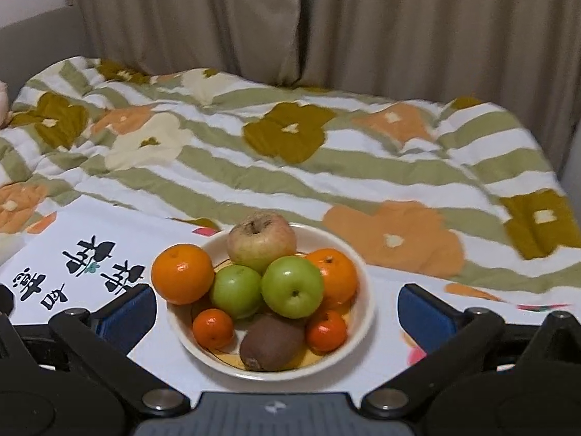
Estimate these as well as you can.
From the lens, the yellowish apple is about 0.369 meters away.
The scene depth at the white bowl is 0.337 meters.
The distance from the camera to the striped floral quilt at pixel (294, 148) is 0.974 meters.
